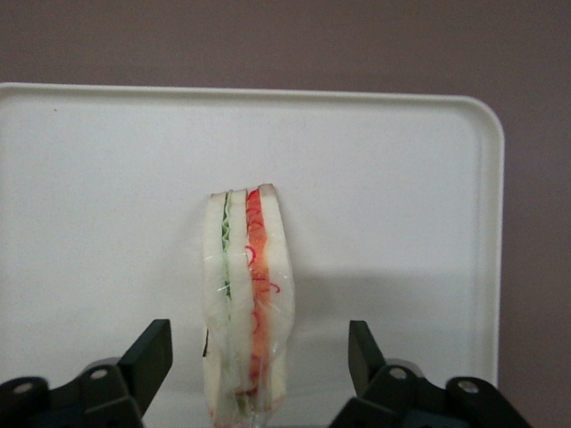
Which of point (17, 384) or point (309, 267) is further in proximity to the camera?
point (309, 267)

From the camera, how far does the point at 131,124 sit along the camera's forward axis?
9.75 inches

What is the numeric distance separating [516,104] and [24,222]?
376 millimetres

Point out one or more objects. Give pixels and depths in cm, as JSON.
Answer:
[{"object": "tray", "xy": [106, 178], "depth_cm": 24.8}]

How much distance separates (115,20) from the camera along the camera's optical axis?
24.7 centimetres

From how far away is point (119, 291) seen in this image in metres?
0.250

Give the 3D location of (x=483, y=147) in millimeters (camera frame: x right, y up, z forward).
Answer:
(150, 55, 264)

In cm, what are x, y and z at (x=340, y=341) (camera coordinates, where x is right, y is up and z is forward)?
(3.9, -9.2, 26.0)

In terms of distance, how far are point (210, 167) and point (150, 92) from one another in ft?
0.219

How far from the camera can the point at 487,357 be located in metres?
0.268

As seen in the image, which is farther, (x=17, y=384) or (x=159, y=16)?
(x=159, y=16)

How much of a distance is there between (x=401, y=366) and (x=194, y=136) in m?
0.205

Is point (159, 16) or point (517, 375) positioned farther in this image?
point (517, 375)

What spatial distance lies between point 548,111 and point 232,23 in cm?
25.1

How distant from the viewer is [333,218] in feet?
0.846

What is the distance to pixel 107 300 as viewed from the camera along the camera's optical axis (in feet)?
0.820

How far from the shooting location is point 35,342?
9.74 inches

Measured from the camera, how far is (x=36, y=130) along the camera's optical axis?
243 mm
